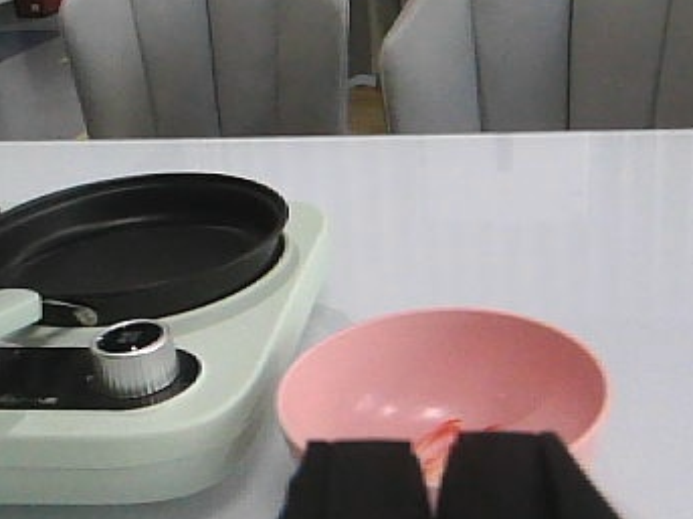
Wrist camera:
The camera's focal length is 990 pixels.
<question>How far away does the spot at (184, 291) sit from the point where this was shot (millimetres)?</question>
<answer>roughly 468 millimetres</answer>
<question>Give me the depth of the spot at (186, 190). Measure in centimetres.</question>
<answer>roughly 59.6 centimetres</answer>
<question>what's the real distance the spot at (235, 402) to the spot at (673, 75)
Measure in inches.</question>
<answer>roughly 39.3 inches</answer>
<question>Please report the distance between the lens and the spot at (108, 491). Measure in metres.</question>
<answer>roughly 0.400 metres</answer>
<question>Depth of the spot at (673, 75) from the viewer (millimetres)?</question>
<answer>roughly 1238 millimetres</answer>
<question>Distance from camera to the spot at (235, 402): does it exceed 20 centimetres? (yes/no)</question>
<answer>yes</answer>
